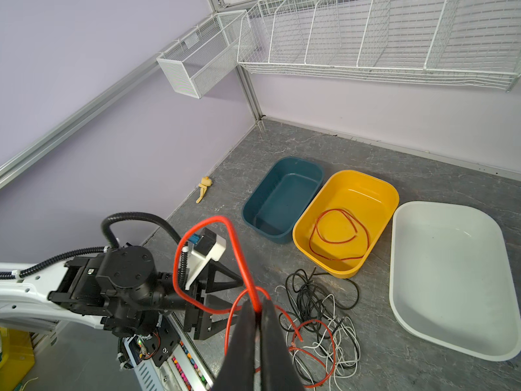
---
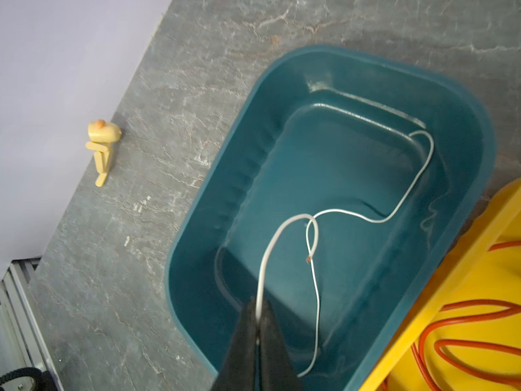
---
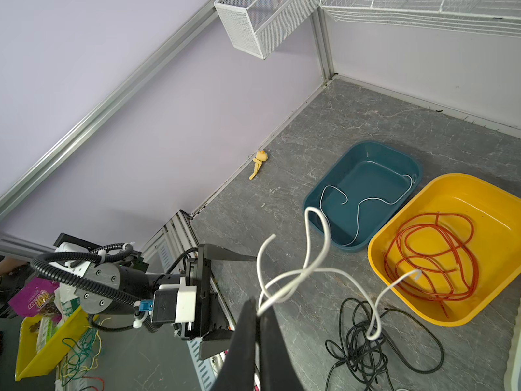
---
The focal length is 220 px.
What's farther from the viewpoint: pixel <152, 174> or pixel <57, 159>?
pixel <152, 174>
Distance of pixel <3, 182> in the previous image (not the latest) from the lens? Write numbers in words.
thirty-five centimetres
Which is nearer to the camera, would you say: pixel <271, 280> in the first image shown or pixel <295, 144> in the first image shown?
pixel <271, 280> in the first image shown
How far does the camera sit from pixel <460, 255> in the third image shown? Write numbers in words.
forty-one centimetres
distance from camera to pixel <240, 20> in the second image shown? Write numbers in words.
twenty-eight centimetres
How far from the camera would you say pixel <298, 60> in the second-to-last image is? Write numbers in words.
eighteen centimetres
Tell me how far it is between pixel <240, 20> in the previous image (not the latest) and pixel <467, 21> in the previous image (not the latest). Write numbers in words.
twenty-four centimetres
